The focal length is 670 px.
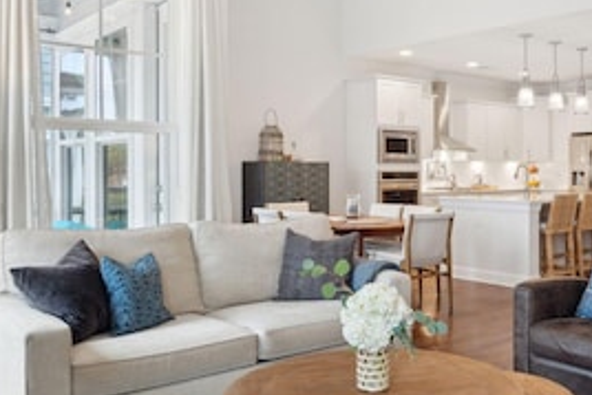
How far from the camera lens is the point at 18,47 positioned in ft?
13.3

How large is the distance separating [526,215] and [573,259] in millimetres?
1015

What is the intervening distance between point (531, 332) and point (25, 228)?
9.01ft

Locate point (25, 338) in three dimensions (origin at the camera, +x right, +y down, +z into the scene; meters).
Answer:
(-0.99, 0.53, 2.85)

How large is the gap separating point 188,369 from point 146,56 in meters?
2.45

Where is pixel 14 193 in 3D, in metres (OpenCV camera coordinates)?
(-1.47, -0.04, 4.02)

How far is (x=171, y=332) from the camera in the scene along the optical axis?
3327 millimetres

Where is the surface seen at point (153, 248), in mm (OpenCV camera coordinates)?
(-710, 257, 3777)

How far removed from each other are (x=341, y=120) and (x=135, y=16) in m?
3.56

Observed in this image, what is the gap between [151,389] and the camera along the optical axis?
313 cm

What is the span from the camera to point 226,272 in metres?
3.91

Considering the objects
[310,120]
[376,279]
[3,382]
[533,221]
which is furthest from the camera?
[310,120]

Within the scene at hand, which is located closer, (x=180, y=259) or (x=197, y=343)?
(x=197, y=343)

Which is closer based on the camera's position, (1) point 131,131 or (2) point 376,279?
(2) point 376,279

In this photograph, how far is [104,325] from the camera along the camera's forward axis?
10.9ft

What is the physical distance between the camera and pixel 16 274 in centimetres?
325

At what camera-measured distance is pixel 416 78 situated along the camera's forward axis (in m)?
8.69

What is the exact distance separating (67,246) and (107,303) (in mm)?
425

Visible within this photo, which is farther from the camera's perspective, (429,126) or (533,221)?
(429,126)

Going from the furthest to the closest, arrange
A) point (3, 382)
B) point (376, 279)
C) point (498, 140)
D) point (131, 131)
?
point (498, 140) → point (131, 131) → point (376, 279) → point (3, 382)

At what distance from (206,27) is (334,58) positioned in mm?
3291

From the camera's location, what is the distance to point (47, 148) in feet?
14.4

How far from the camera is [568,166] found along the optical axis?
9522mm
